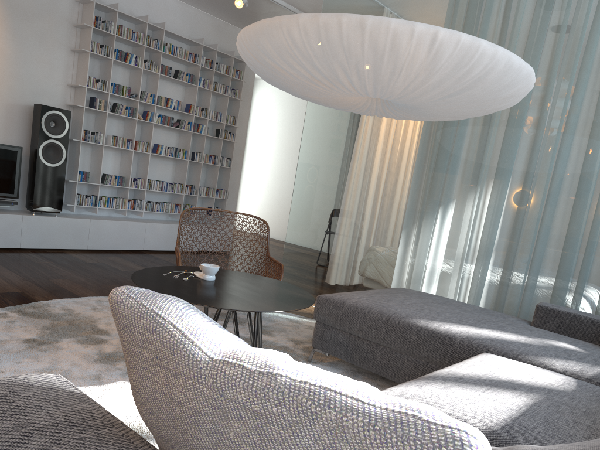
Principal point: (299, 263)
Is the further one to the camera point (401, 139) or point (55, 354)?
point (401, 139)

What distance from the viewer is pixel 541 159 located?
323cm

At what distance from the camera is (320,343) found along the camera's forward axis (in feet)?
9.55

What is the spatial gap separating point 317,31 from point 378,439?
1933 mm

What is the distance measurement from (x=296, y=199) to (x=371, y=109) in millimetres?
1776

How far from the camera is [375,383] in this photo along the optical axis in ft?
9.15

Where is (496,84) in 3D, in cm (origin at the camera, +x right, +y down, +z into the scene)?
(83, -76, 218)

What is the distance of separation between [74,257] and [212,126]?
8.35 ft

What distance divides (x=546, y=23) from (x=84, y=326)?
10.9 ft

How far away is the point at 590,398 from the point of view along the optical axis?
1748mm

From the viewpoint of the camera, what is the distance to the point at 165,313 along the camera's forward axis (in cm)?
57

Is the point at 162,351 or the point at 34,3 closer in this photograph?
the point at 162,351

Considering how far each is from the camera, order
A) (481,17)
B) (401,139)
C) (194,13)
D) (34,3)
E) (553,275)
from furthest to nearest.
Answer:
(194,13) → (34,3) → (401,139) → (481,17) → (553,275)

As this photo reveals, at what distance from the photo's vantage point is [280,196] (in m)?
9.10

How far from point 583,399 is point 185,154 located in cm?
516

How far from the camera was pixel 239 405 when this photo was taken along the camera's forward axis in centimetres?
48

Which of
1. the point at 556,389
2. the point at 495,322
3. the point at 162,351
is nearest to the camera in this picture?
the point at 162,351

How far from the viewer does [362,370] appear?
117 inches

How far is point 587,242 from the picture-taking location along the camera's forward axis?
307cm

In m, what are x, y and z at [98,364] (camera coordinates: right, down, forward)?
(-0.95, 0.47, 2.44)

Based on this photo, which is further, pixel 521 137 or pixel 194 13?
pixel 194 13

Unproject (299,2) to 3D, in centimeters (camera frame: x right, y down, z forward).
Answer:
(0, -263, 520)

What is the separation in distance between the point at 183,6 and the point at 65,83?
5.51 ft
